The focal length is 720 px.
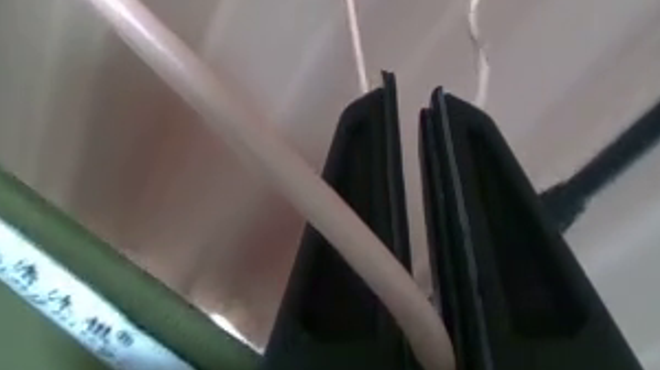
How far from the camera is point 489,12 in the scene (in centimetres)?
60.9

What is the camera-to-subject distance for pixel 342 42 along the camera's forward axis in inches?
26.55

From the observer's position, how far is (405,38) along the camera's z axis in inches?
25.68

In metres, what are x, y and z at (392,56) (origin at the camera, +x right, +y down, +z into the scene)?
(0.060, -0.123, 0.671)

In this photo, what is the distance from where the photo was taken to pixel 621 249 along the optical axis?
847 millimetres

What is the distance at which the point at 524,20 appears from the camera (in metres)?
0.606

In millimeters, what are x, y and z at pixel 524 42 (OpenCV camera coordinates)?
(175, -127, 625)

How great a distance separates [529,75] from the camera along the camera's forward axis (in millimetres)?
655

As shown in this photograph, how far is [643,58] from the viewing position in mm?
624

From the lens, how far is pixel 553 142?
0.728 m

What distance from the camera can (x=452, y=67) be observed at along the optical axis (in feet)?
2.179
